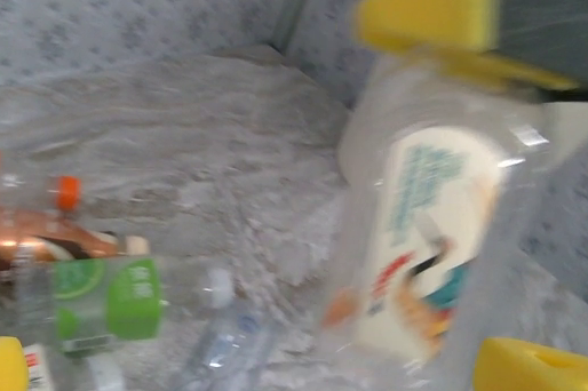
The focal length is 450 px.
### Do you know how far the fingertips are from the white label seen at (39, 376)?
The distance from the fingertips to the white label seen at (39, 376) is 0.231 metres.

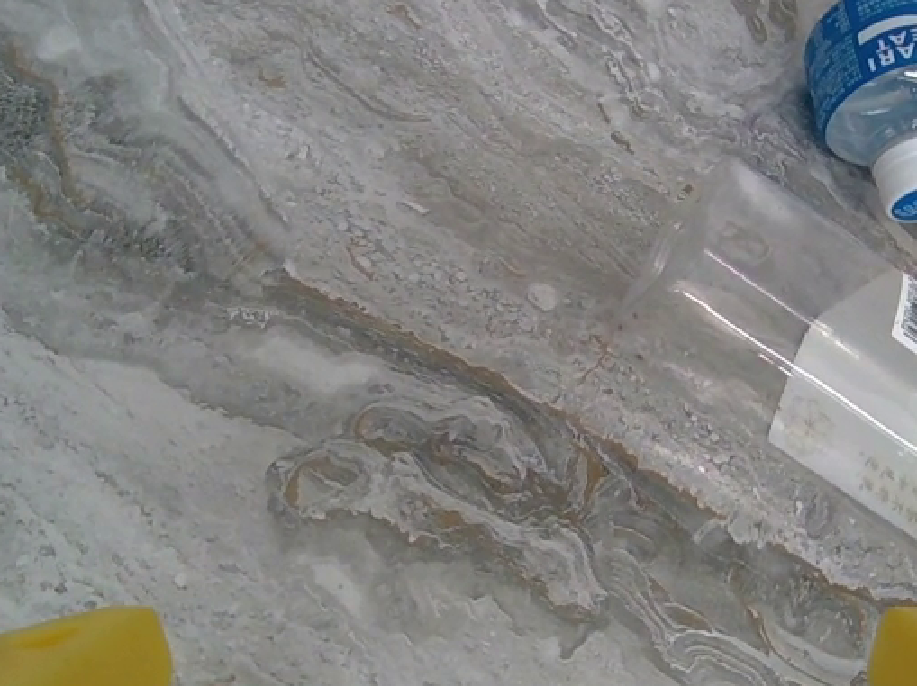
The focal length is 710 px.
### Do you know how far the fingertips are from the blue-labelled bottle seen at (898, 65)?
The distance from the fingertips to the blue-labelled bottle seen at (898, 65) is 0.275 metres.

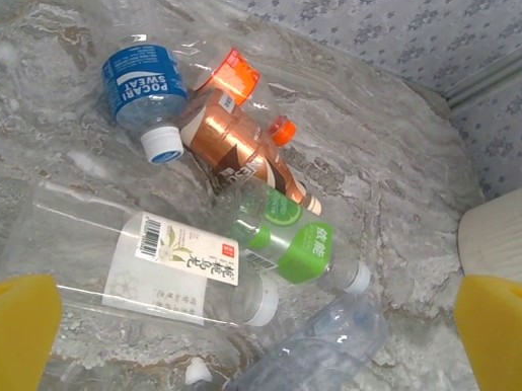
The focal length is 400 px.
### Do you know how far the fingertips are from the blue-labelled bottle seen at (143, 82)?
The distance from the fingertips to the blue-labelled bottle seen at (143, 82) is 0.247 metres.

